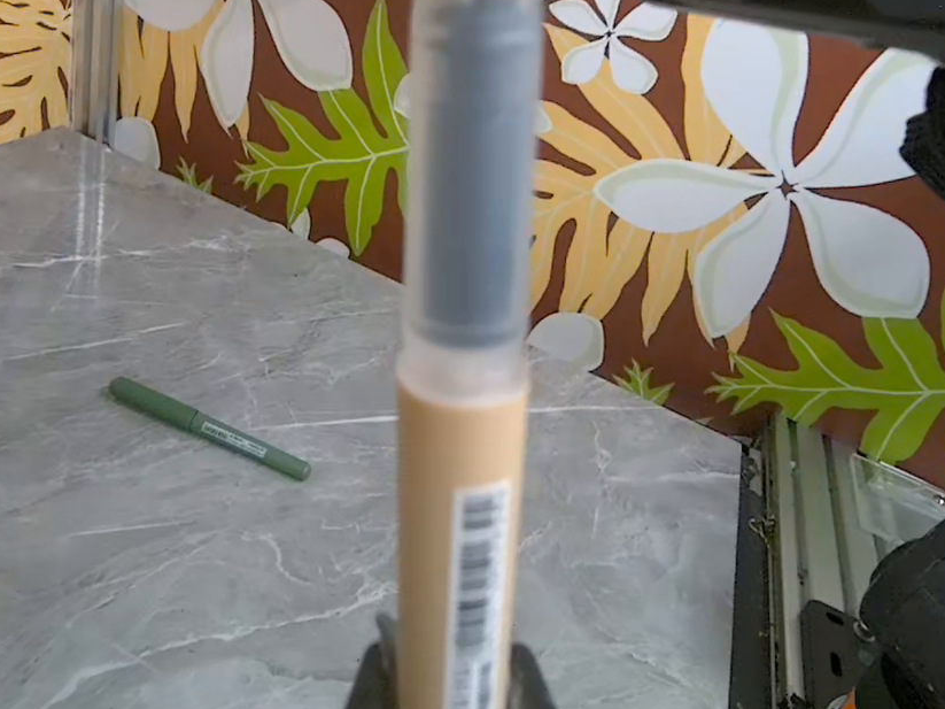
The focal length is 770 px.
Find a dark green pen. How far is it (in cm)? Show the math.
Pixel: (130, 394)
Endpoints: (110, 384), (309, 472)
Span in pixels = √((309 − 110)² + (472 − 384)²) = 218 px
Real span ≈ 14.0 cm
Depth = focal length × real span ÷ span in pixels = 770 × 14.0 ÷ 218 = 49.4 cm
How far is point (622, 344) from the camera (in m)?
0.705
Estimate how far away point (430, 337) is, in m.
0.061
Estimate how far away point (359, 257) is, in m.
0.781
